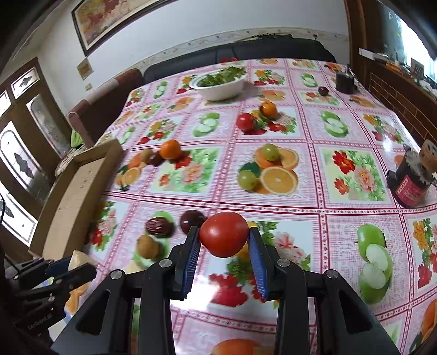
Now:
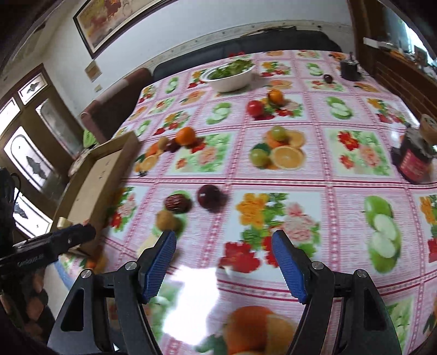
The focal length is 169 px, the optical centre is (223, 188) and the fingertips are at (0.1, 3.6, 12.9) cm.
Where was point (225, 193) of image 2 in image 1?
[210, 219]
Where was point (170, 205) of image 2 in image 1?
[151, 230]
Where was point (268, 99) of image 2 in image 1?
[259, 111]
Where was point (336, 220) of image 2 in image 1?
[328, 252]
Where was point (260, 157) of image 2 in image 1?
[249, 179]
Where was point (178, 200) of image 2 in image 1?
[159, 225]
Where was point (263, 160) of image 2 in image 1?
[252, 182]
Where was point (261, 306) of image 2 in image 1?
[247, 339]
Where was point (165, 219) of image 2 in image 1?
[145, 245]
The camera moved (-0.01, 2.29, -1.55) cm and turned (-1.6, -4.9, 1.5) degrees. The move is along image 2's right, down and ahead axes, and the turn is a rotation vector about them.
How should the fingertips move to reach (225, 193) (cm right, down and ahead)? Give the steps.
Match in image 1: (210, 219)
Lens distortion: small
Corrected for the turn = (210, 219) rotated by (1.6, 4.9, -1.5) degrees = (225, 214)
Disparity in y = 214 - 193 = 21 px
Pixels from centre = 214 - 188 = 26 px
Depth = (focal length × move down - pixels from centre × move ahead) / disparity = (169 × 2.29 - 26 × (-1.55)) / 21 = (387.01 - (-40.3)) / 21 = 427.31 / 21 = 20.3 cm
Right of the camera = (x - centre x) × depth / focal length = (225 - 223) × 20.3 / 169 = 0.2 cm
Down from the camera = (y - centre y) × depth / focal length = (193 - 188) × 20.3 / 169 = 0.6 cm
Offset = (right, down, depth) - fingertips = (0.2, 0.6, 20.3) - (0.1, 3.6, 12.9) = (0.1, -3.0, 7.4) cm
Between the fingers? no
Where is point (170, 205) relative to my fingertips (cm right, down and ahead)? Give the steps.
Match in image 1: (151, 230)
Lens distortion: too large to triangulate
Depth ≈ 19.7 cm
Right of the camera ≈ -6.4 cm
Down from the camera ≈ 2.1 cm
Offset = (right, down, depth) - fingertips = (-6.4, 2.1, 19.7) - (0.1, 3.6, 12.9) = (-6.5, -1.5, 6.8) cm
Between the fingers? no
